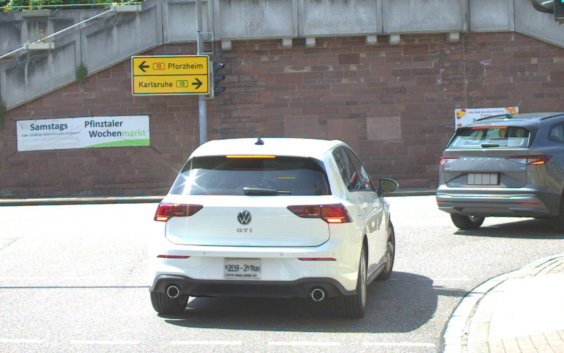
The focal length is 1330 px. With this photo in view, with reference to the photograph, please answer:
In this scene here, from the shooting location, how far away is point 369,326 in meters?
10.6

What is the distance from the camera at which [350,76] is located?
35104 mm

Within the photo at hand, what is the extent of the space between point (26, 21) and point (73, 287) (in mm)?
25671

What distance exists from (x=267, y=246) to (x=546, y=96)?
86.1ft

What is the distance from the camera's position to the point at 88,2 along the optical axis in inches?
1664

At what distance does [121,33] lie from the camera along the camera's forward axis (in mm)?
34740

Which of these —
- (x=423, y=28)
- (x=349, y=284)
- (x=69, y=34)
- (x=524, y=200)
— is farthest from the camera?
(x=69, y=34)

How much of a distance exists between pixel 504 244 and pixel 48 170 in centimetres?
2020

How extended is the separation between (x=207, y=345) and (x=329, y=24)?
25.4 meters

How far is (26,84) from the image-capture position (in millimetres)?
34849

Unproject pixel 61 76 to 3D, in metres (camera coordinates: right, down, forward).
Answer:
(-5.80, -2.61, 34.82)

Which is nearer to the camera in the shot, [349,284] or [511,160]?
[349,284]

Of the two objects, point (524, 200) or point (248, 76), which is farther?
point (248, 76)

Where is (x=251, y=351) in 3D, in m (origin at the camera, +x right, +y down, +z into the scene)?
(-0.21, 1.23, 9.41)

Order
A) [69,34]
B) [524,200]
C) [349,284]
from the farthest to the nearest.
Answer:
[69,34], [524,200], [349,284]

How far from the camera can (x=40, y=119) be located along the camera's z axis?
115 ft

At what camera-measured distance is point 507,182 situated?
17512 mm

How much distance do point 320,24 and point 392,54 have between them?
2.16 metres

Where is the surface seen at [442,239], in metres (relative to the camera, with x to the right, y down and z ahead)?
(2.14, 0.83, 17.78)

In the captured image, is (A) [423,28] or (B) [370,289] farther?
(A) [423,28]

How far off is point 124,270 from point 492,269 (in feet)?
13.1

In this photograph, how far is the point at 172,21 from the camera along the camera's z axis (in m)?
34.5

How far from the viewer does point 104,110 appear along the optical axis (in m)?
34.9
